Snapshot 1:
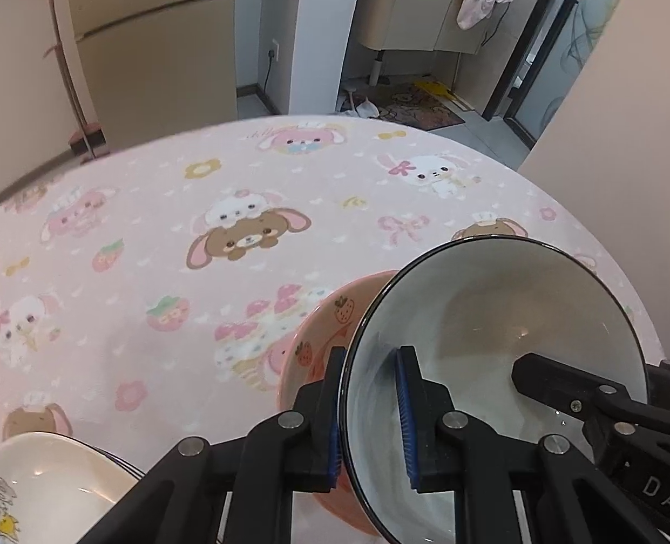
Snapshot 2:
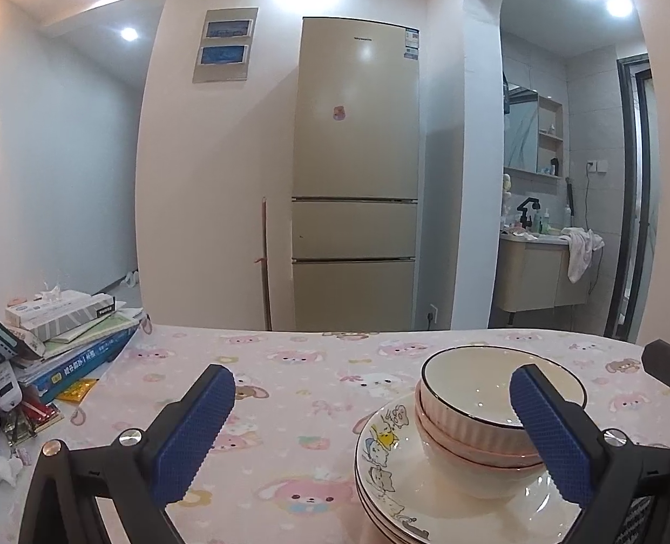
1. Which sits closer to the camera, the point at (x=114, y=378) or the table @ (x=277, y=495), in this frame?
The table @ (x=277, y=495)
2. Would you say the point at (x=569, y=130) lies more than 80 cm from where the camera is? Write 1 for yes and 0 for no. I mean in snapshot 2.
1
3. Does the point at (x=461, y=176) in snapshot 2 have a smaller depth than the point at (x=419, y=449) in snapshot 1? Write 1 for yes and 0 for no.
0
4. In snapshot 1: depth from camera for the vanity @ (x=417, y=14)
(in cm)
108.4 cm
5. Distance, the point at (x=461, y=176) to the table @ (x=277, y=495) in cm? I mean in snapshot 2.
150.6 cm
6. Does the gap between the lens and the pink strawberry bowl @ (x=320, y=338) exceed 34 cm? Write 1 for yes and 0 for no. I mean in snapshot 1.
0
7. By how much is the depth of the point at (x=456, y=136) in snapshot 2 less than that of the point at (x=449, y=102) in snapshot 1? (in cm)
35.8 cm
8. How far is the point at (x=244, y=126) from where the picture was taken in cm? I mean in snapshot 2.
162.8 cm
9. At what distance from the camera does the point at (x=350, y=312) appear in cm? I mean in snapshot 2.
139.0 cm
